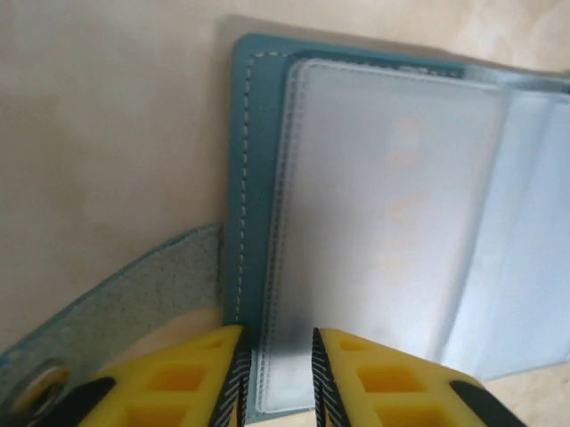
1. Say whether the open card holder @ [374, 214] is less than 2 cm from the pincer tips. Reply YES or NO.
NO
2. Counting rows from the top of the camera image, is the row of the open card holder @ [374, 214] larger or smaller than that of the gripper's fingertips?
smaller
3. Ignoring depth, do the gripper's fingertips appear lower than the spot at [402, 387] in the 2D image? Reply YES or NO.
NO
